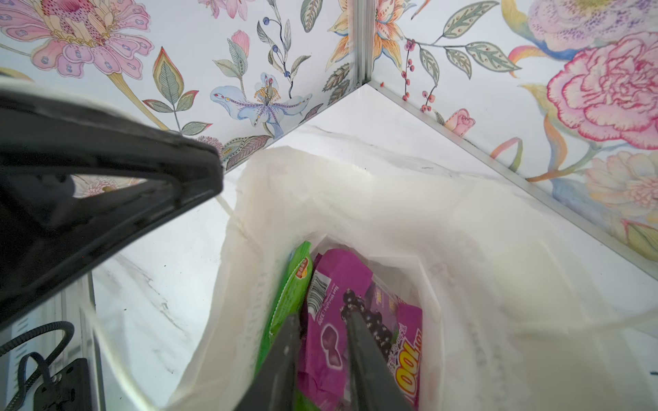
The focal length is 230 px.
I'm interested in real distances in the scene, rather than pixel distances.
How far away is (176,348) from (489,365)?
1.433 feet

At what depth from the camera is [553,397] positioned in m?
0.267

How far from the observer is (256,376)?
0.064m

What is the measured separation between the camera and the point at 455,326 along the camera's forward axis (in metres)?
0.313

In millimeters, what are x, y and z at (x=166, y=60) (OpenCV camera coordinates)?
(-250, -205, 371)

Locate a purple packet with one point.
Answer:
(338, 285)

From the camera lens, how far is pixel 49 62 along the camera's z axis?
0.302 metres

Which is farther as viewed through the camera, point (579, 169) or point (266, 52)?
point (266, 52)

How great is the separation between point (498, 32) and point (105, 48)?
0.569 meters

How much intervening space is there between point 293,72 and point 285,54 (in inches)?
1.58

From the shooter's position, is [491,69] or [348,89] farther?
[348,89]

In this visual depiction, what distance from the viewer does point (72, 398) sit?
0.326 meters

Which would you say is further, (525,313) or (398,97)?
(398,97)

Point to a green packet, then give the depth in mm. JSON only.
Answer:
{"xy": [288, 285], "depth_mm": 221}

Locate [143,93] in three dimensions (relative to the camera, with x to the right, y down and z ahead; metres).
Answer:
(-0.294, -0.160, 0.380)

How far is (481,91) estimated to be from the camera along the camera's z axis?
0.404 meters

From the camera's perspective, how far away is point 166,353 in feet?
1.145

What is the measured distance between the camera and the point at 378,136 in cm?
48.9

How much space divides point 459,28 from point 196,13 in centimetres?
42.4
